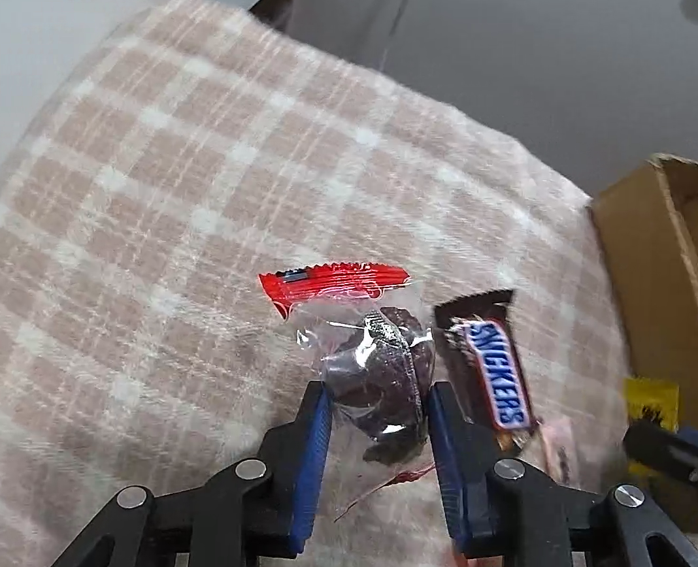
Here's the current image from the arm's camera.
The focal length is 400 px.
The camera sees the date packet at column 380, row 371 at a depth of 4.6 in.
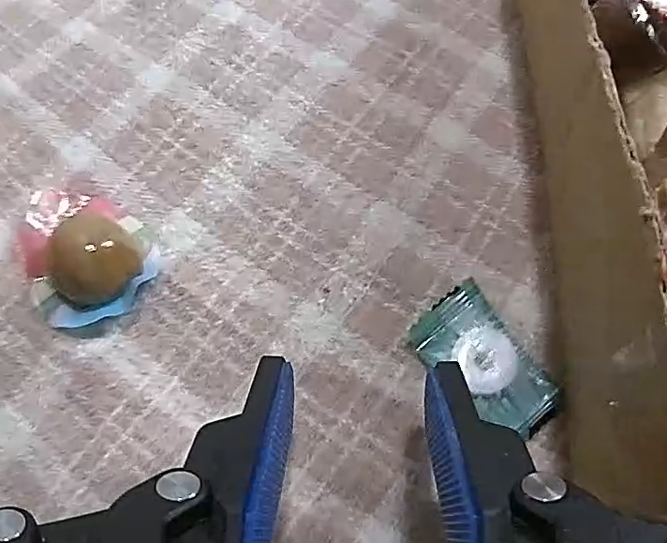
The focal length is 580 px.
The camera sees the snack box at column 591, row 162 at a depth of 5.1 in.
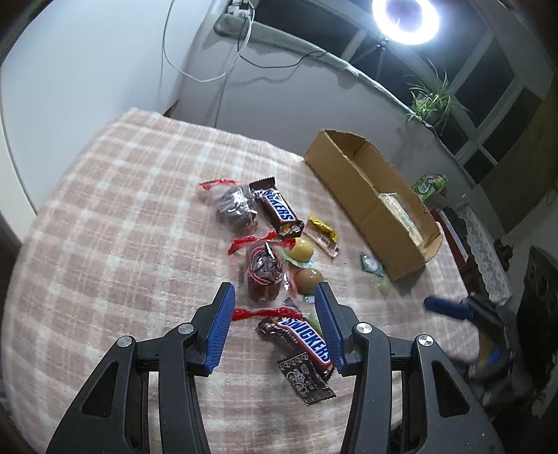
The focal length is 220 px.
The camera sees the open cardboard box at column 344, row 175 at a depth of 11.4 in.
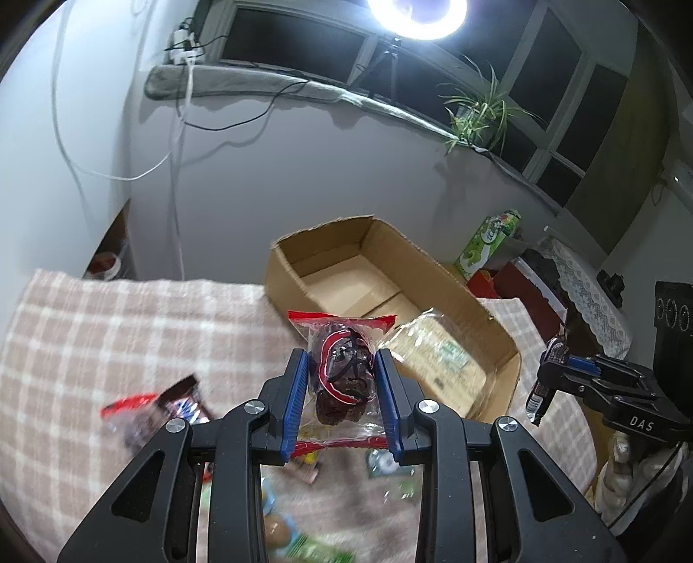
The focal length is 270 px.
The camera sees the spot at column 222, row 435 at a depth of 2.4 in.
